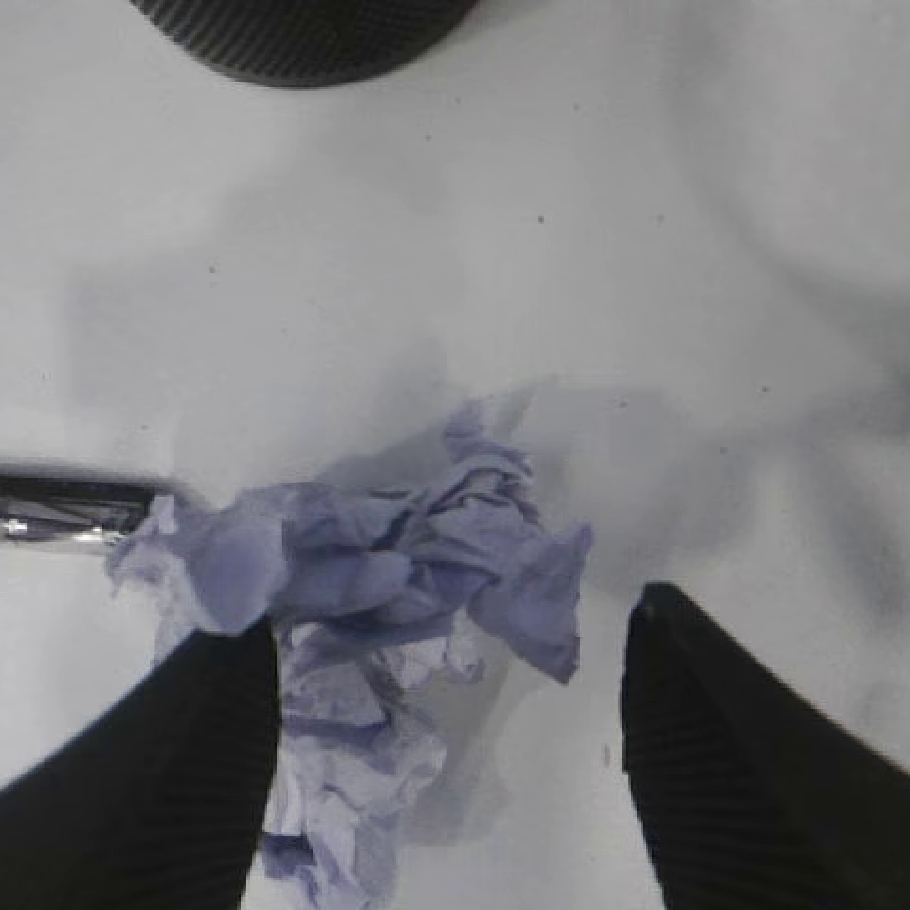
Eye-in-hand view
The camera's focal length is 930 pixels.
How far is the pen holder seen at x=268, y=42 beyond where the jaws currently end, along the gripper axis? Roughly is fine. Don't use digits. fifty-nine millimetres
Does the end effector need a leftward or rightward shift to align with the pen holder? left
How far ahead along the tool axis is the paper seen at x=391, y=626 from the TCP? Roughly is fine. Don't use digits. thirteen millimetres
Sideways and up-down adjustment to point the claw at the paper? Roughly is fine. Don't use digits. left: seven millimetres / down: twelve millimetres
